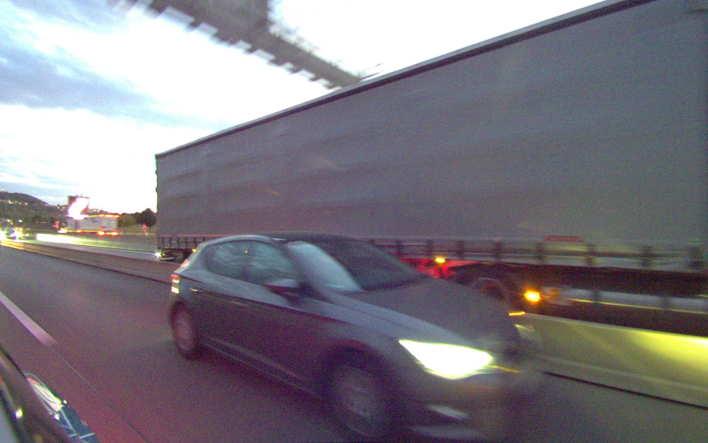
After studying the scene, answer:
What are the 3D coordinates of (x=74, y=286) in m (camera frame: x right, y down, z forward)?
(-7.08, 1.66, 9.50)

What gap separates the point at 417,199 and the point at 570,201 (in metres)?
2.10

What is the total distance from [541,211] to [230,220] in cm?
722

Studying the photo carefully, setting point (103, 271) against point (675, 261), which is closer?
point (675, 261)

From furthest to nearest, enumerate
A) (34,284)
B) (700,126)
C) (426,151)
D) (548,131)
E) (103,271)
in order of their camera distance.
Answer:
(103,271) > (34,284) > (426,151) > (548,131) > (700,126)

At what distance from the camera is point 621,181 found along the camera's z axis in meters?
4.16

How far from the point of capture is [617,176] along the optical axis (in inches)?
165

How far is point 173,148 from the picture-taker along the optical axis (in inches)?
453

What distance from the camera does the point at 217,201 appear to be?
987cm

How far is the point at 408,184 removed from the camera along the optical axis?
5.95 metres

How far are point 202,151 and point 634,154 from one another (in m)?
9.67

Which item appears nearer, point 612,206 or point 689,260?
point 689,260

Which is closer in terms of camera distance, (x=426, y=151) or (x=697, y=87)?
(x=697, y=87)

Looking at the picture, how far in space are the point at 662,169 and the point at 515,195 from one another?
4.89 feet

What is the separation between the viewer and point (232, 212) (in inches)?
367

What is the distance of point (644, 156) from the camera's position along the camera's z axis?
4.03 m

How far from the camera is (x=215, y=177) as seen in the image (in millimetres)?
9840

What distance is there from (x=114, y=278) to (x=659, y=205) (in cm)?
1272

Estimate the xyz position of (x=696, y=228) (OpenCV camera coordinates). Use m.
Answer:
(3.55, 0.08, 3.76)

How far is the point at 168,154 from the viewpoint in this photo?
38.7 ft

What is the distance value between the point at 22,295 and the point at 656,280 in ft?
37.9

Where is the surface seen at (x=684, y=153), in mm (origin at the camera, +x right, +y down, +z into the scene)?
(3505, -671, 3832)

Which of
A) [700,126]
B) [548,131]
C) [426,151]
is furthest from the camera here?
[426,151]
